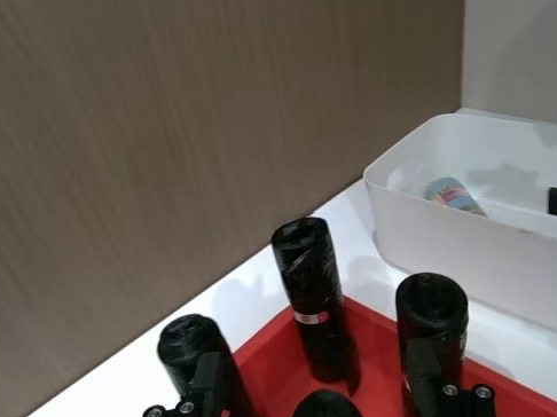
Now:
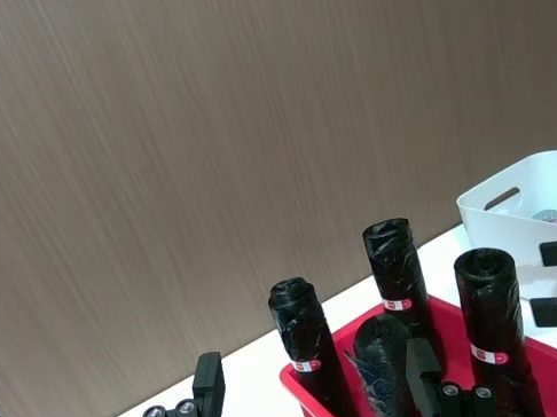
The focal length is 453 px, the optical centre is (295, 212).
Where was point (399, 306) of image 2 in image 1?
[314, 320]
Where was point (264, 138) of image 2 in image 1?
[128, 96]
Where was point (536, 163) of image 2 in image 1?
[435, 129]
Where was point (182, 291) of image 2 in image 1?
[28, 304]
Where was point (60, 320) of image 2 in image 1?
out of view
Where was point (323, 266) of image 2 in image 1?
[209, 246]
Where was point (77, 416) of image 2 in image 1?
out of view
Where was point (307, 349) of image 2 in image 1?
hidden
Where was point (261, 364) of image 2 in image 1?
[143, 376]
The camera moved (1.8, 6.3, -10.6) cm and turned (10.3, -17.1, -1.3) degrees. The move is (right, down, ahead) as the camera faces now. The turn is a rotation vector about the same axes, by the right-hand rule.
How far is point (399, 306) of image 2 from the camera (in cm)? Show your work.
In image 1: (314, 320)
Lens distortion: small
Corrected for the turn = (314, 320) rotated by (-10.3, 17.1, 1.3) degrees = (458, 424)
Parallax in y = 424 - 306 = 118 px
Pixels from centre = 424 - 212 = 212 px
Depth = (focal length · move down - pixels from centre · move ahead) / parallax = (453 · 6.3 - 212 · (-10.6)) / 118 = (2853.9 - (-2247.2)) / 118 = 5101.1 / 118 = 43.2 cm
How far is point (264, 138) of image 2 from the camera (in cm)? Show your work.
In image 1: (128, 96)
Lens distortion: small
Corrected for the turn = (128, 96) rotated by (-10.3, 17.1, 1.3) degrees = (275, 183)
Parallax in y = 183 - 138 = 45 px
Pixels from centre = 183 - 212 = -29 px
Depth = (focal length · move down - pixels from centre · move ahead) / parallax = (453 · 6.3 - (-29) · (-10.6)) / 45 = (2853.9 - 307.4) / 45 = 2546.5 / 45 = 56.6 cm
